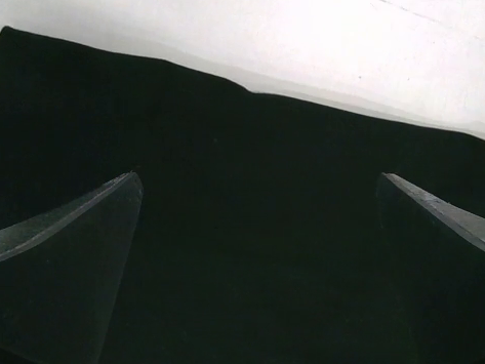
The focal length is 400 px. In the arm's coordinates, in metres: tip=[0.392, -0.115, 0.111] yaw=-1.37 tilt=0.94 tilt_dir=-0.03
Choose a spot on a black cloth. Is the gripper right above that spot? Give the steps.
Black cloth: pixel (257, 274)
Where the gripper would land: (212, 167)
Offset right in the image ≈ 0.028 m
Offset up in the image ≈ -0.066 m
Image right, in the arm's axes = (cos(yaw), sin(yaw)) = (cos(-1.37), sin(-1.37)) = (0.199, -0.980)
Image up, in the arm's axes = (-sin(yaw), cos(yaw)) = (0.980, 0.199)
Move = offset right * image right + offset up * image up = 0.028 * (0.199, -0.980) + (-0.066) * (0.980, 0.199) = (-0.059, -0.041) m
Target = tip + move = (0.392, -0.115) + (-0.059, -0.041) = (0.333, -0.156) m
Length of the move = sqrt((-0.059)^2 + (-0.041)^2) = 0.072 m
Lined up (within 0.02 m)? 0.072 >= 0.02, so no
